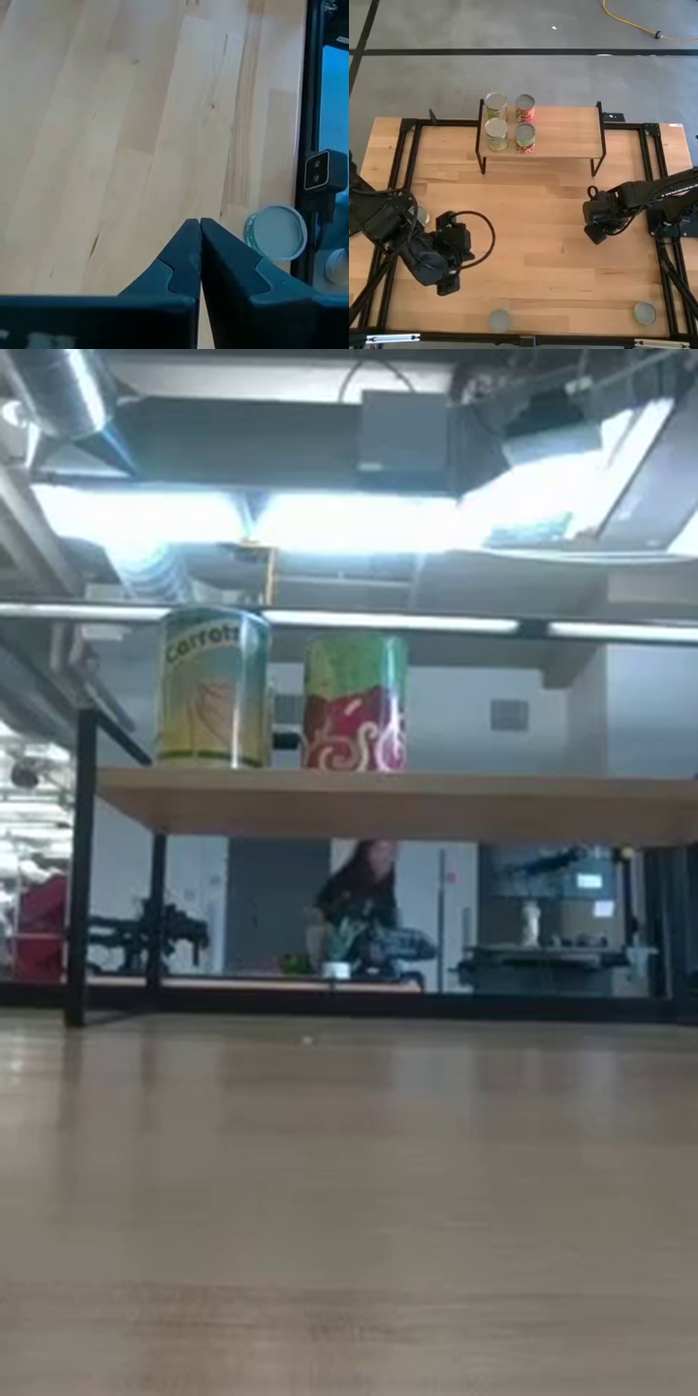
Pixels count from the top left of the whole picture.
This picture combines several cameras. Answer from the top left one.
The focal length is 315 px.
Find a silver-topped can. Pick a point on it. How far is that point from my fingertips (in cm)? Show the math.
Where the fingertips would meet: pixel (195, 232), depth: about 11.0 cm
Silver-topped can: pixel (277, 233), depth: about 35.7 cm
Forward = object depth - fingertip depth = 35.7 - 11.0 = 24.7 cm
Right of the fingertips: about 11.7 cm
Down from the fingertips: about 4.4 cm
Distance = sqrt(forward^2 + right^2 + down^2) = sqrt(24.7^2 + 11.7^2 + 4.4^2) = 27.7 cm
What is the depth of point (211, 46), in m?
0.45
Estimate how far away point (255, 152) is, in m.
0.41
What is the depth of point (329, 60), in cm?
155.8
